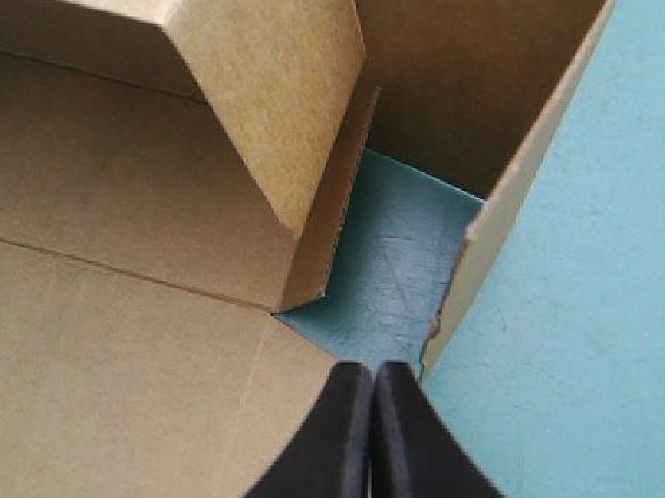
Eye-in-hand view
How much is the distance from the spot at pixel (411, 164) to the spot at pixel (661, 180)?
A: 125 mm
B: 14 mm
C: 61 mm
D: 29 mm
A
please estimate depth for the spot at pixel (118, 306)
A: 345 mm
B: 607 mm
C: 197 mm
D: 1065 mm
A
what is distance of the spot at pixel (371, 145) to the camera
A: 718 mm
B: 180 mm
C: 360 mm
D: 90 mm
C
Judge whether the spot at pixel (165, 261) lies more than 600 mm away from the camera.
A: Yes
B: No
B
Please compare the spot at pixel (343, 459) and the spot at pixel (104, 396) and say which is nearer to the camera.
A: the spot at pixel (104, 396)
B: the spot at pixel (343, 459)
B
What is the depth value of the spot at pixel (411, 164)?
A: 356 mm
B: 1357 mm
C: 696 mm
A
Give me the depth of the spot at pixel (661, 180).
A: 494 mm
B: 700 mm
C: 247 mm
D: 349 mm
D
